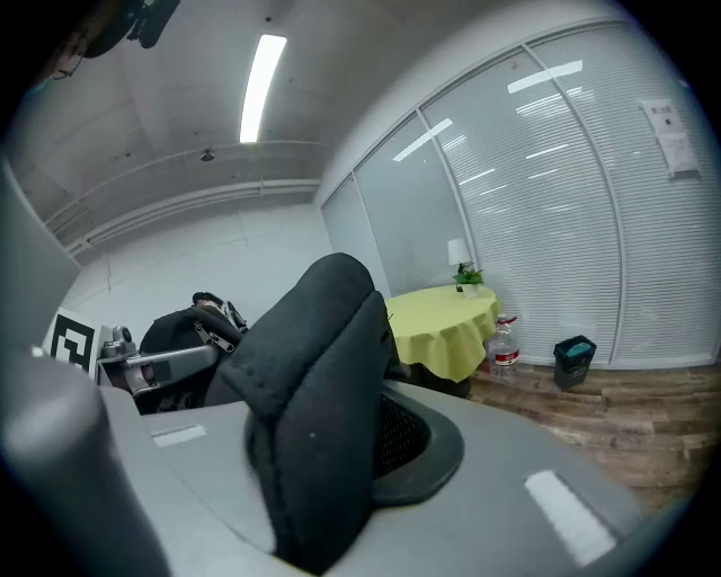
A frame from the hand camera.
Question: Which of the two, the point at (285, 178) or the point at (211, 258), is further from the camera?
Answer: The point at (285, 178).

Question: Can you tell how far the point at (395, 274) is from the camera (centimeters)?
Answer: About 200 cm.

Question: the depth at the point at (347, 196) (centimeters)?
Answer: About 225 cm.

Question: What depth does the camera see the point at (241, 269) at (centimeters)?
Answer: About 235 cm.

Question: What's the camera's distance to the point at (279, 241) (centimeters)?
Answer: About 269 cm.

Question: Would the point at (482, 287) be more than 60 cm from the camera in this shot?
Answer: Yep.

